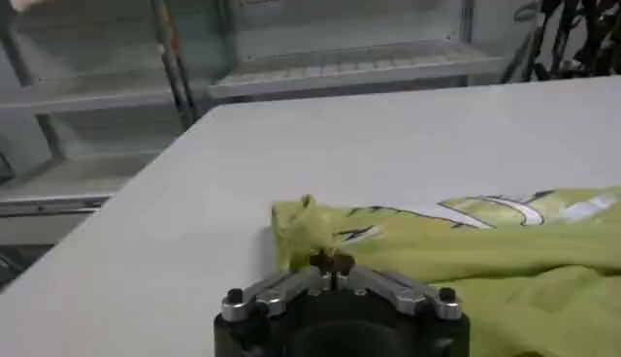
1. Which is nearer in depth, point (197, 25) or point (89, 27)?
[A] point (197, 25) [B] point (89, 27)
A
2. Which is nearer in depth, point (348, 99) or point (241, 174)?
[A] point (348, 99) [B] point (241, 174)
B
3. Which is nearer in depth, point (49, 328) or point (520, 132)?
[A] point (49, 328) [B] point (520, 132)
A
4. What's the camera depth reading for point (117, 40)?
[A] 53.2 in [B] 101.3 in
A
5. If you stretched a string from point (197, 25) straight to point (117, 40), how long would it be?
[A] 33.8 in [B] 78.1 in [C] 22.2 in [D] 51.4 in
C
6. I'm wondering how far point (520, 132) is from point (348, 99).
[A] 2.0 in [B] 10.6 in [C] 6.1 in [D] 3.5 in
B
